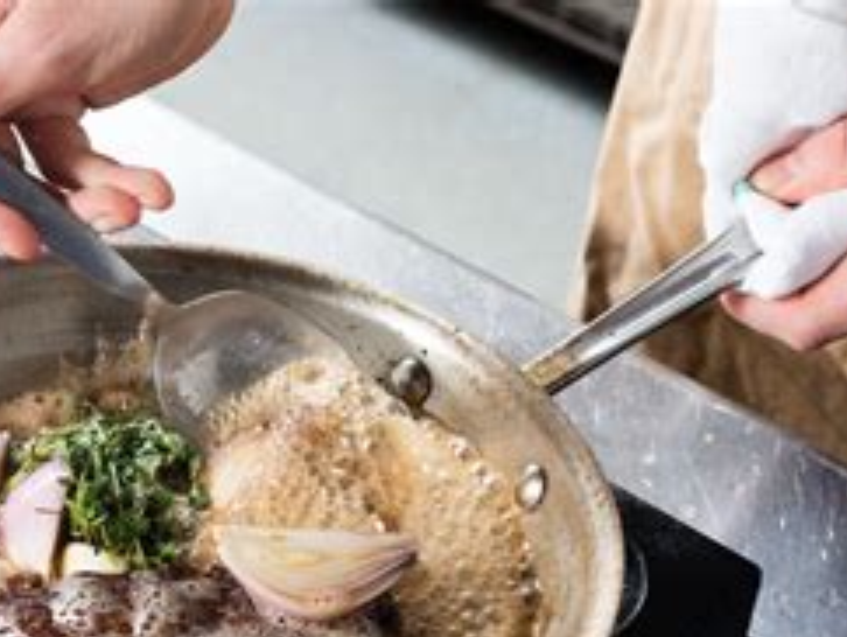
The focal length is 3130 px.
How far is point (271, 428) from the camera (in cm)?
101.2
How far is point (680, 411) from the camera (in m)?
1.113
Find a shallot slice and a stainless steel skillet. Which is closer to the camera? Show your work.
Shallot slice: pixel (313, 568), depth ≈ 93.5 cm
Stainless steel skillet: pixel (22, 348), depth ≈ 103.2 cm
Depths: 93.5 < 103.2
Closer: shallot slice
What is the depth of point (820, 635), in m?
1.040
